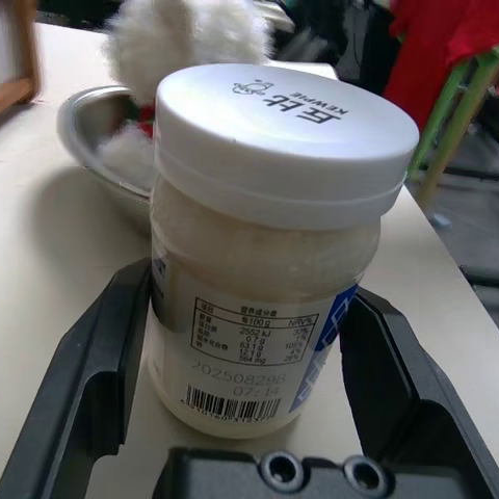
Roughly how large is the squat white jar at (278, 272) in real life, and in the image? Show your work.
Actual span: about 9.6 cm
Opposite edges: (271, 430), (289, 70)
Span in the image = sqrt((289 - 271)^2 + (430 - 70)^2) = 360 px
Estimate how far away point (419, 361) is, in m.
0.077
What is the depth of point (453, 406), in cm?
6.9
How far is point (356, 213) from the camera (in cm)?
7.1
